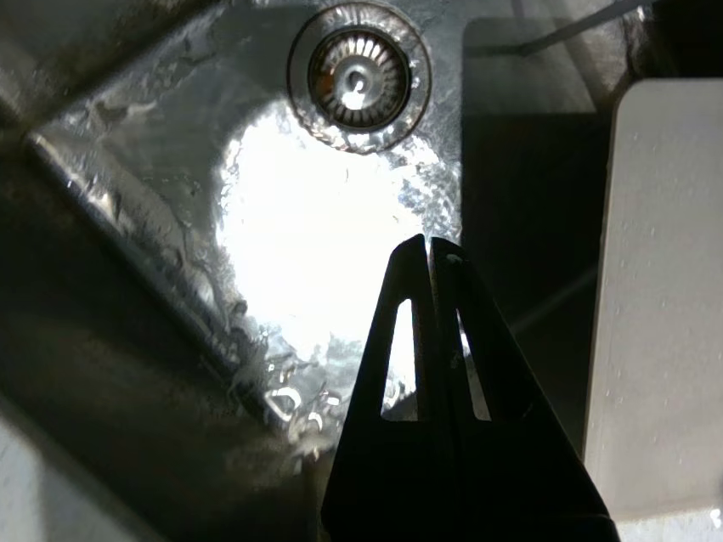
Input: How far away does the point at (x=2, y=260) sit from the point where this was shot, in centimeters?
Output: 36.3cm.
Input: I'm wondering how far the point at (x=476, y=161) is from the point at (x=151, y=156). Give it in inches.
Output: 10.6in.
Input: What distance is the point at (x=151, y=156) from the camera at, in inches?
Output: 17.5in.
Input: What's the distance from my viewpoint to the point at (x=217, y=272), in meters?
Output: 0.481m.
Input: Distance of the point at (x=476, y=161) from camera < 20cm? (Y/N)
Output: N.
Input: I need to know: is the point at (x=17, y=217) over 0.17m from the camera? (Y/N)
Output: Y.
